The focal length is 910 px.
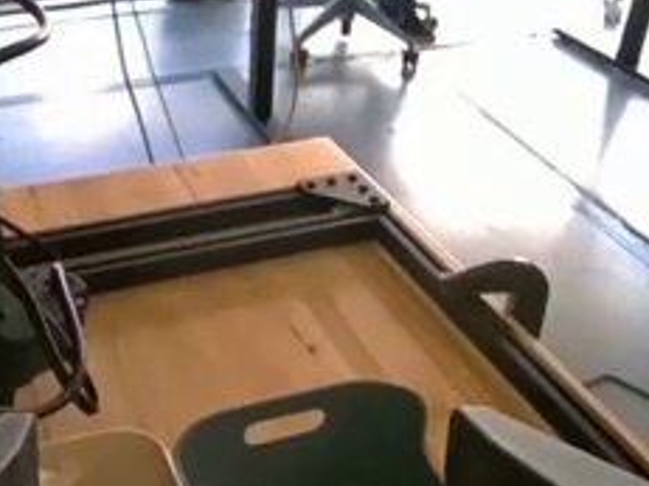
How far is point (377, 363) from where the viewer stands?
64.2cm

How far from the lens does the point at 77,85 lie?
291.8 cm

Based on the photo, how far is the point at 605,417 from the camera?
0.60m

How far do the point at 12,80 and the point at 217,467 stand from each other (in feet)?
8.96

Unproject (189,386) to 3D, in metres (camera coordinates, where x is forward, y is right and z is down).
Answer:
(0.603, -0.092, 0.097)

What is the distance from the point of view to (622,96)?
124.74 inches

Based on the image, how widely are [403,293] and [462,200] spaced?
72.88 inches

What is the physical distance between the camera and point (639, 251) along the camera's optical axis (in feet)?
7.83

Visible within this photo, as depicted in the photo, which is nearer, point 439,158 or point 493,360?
point 493,360

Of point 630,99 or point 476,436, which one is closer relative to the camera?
point 476,436

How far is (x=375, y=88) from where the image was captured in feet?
10.22

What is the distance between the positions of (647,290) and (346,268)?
5.487 ft

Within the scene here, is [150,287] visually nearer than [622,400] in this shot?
Yes

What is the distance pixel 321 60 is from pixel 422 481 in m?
2.91

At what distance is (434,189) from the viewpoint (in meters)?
2.57

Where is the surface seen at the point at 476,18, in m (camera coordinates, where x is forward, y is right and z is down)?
(3.599, 0.549, -0.842)

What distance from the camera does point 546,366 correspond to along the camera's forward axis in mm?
637

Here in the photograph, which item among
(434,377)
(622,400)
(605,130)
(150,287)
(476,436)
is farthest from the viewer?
(605,130)

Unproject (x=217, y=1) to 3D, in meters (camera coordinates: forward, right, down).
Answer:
(3.615, -0.433, -0.953)

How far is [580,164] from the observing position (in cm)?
275.5

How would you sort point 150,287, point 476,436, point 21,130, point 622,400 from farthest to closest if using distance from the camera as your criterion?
point 21,130 > point 622,400 > point 150,287 > point 476,436

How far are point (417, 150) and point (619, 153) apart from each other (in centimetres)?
58.2

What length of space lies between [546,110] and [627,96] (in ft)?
1.00
